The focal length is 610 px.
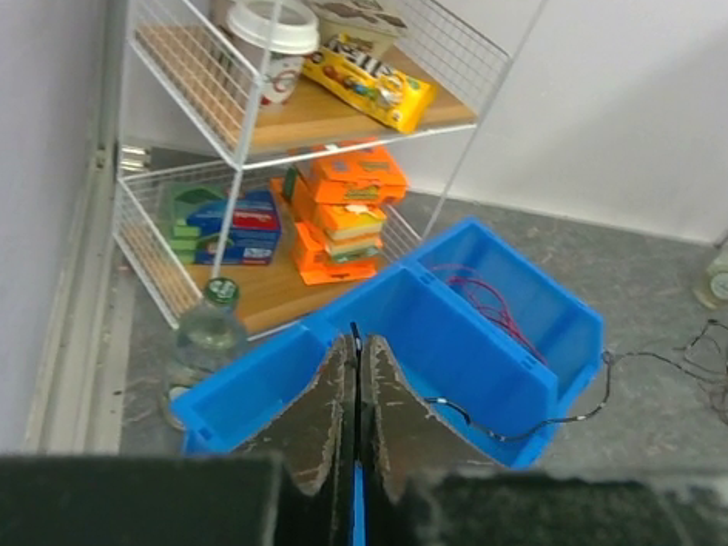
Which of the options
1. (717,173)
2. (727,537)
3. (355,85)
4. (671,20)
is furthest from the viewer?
(717,173)

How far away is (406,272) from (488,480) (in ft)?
2.009

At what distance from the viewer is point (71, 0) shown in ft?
1.768

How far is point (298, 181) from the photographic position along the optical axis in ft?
2.354

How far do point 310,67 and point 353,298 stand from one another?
220 mm

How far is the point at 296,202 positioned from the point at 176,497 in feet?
2.305

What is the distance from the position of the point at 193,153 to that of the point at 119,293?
29.9 centimetres

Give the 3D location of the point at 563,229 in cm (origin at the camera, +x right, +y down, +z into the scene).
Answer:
(34.9, -7.7, 105.3)

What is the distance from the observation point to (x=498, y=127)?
0.947m

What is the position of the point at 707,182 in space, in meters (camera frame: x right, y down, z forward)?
(0.646, -0.170, 1.129)

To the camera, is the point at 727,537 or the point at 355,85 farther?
the point at 355,85

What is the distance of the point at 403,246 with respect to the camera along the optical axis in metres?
0.856

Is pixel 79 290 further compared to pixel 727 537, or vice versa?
pixel 79 290

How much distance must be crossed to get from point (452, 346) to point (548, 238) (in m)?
0.442

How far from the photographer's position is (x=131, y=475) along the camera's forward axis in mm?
34

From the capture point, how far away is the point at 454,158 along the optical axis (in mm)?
973

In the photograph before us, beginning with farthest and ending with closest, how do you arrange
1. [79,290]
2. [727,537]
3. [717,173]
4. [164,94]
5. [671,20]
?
1. [717,173]
2. [671,20]
3. [164,94]
4. [79,290]
5. [727,537]

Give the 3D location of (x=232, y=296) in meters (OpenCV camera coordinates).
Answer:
(-0.101, 0.018, 0.463)

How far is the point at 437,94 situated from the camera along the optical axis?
0.638m

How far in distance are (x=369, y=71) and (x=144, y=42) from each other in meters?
0.198

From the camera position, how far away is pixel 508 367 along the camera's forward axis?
2.005 feet

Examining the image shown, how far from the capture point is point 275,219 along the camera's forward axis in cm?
68.7

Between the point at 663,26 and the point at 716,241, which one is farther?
the point at 716,241
